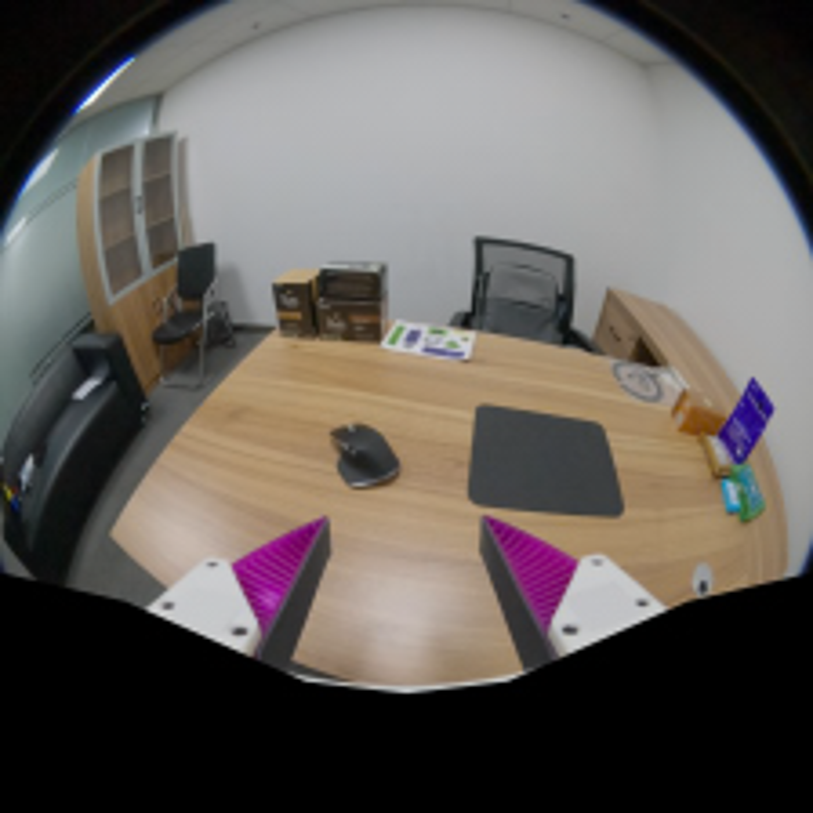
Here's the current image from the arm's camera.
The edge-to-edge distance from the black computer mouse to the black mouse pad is 9.9 centimeters.
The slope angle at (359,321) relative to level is 90°.
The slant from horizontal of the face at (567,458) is 0°.
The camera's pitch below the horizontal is 42°.
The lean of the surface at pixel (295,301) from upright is 1°.
